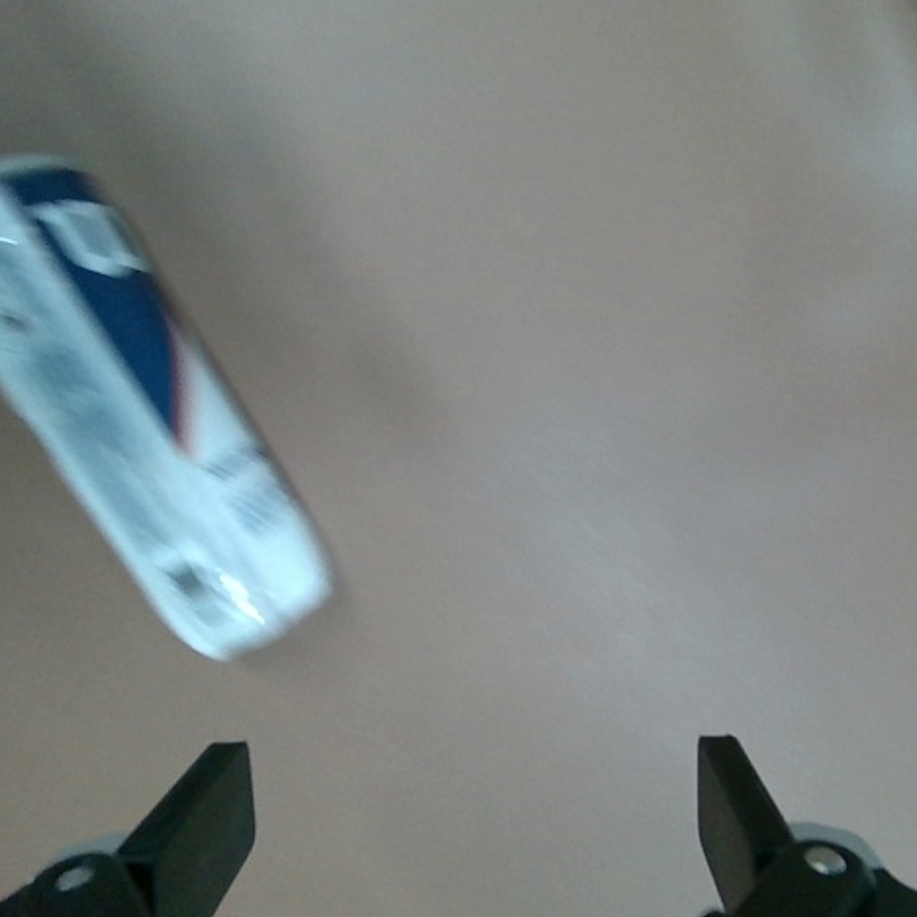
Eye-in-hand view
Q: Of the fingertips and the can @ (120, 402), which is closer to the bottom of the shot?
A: The fingertips
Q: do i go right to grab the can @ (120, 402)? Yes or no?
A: No
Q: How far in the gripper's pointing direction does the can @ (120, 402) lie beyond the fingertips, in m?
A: Around 0.127 m
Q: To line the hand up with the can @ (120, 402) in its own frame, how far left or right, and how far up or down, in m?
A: 0.139 m to the left, 0.072 m up
